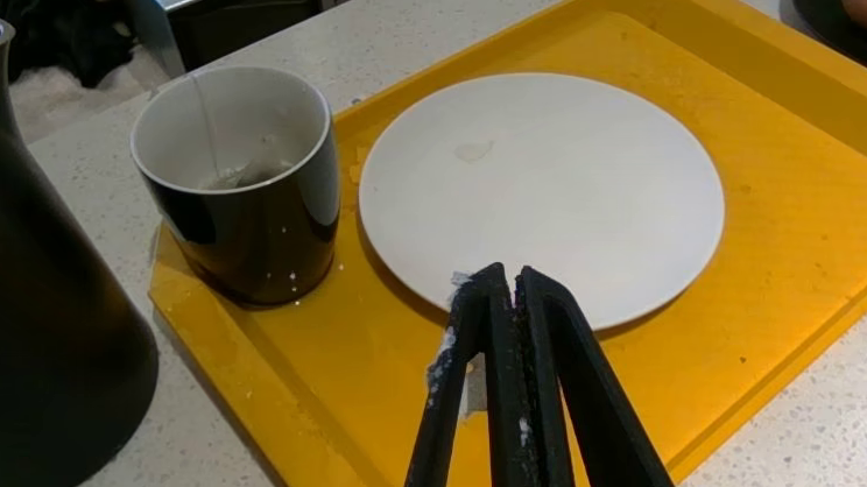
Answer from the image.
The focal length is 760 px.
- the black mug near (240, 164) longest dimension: 12 centimeters.
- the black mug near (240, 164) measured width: 8 centimeters.
